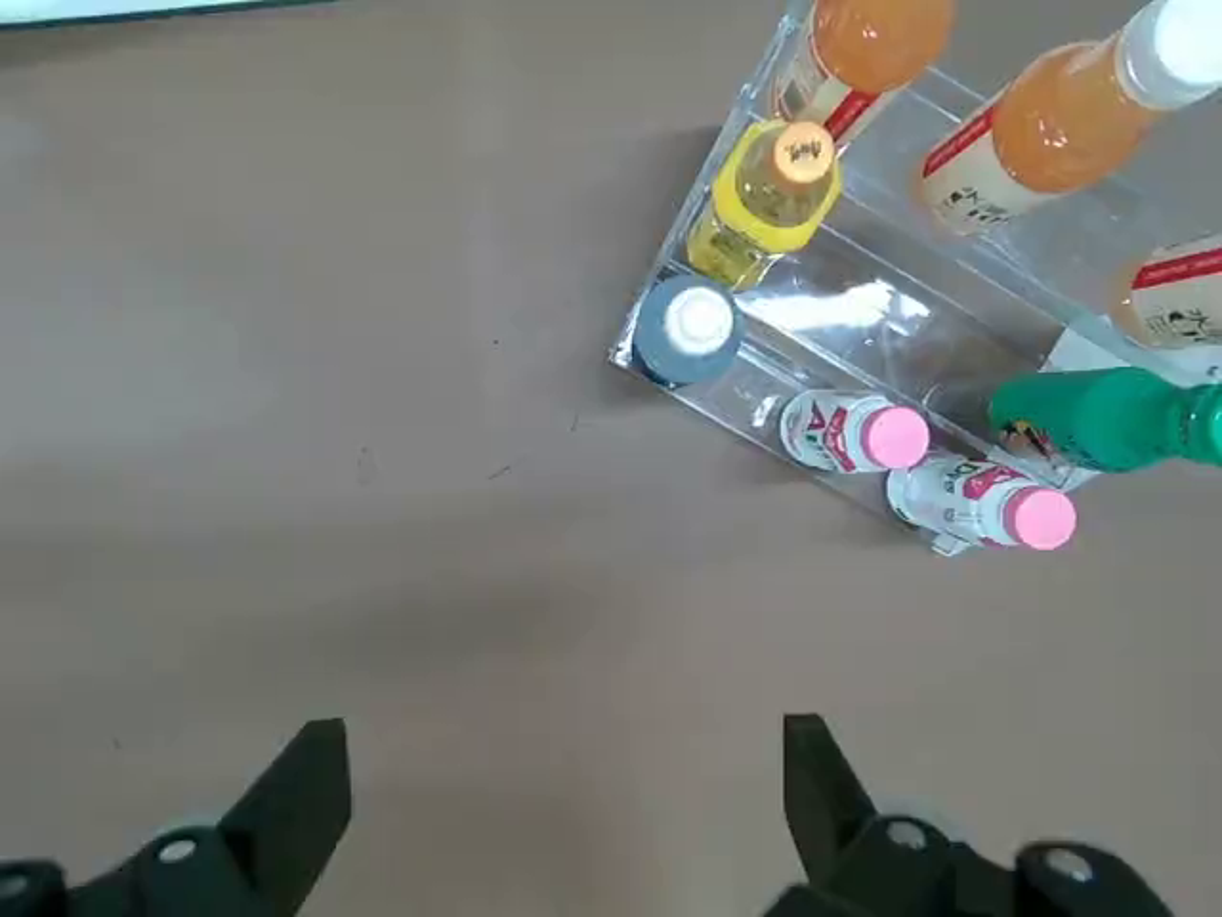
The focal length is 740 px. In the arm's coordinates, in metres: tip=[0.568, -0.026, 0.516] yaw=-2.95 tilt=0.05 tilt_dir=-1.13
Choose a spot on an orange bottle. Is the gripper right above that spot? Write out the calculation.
Orange bottle: pixel (1079, 109)
Where the gripper would land: (613, 485)
Gap right in the picture ~ 0.202 m
Gap up in the picture ~ 0.189 m
Picture right, in the arm's axes = (cos(yaw), sin(yaw)) = (cos(-2.95), sin(-2.95)) = (-0.982, -0.190)
Picture up, in the arm's axes = (-sin(yaw), cos(yaw)) = (0.190, -0.982)
Move = gap right * picture right + gap up * picture up = 0.202 * (-0.982, -0.190) + 0.189 * (0.190, -0.982) = (-0.162, -0.224) m
Goal = tip + move = (0.568, -0.026) + (-0.162, -0.224) = (0.406, -0.250) m
Distance to move = sqrt((-0.162)**2 + (-0.224)**2) = 0.276 m
Lined up (within 0.02 m)? 0.276 >= 0.02, so no
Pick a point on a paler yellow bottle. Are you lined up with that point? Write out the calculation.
Paler yellow bottle: pixel (778, 182)
Where the gripper would land: (613, 485)
Gap right in the picture ~ 0.084 m
Gap up in the picture ~ 0.172 m
Picture right, in the arm's axes = (cos(yaw), sin(yaw)) = (cos(-2.95), sin(-2.95)) = (-0.982, -0.190)
Picture up, in the arm's axes = (-sin(yaw), cos(yaw)) = (0.190, -0.982)
Move = gap right * picture right + gap up * picture up = 0.084 * (-0.982, -0.190) + 0.172 * (0.190, -0.982) = (-0.050, -0.185) m
Goal = tip + move = (0.568, -0.026) + (-0.050, -0.185) = (0.518, -0.211) m
Distance to move = sqrt((-0.050)**2 + (-0.185)**2) = 0.192 m
Lined up (within 0.02 m)? 0.192 >= 0.02, so no
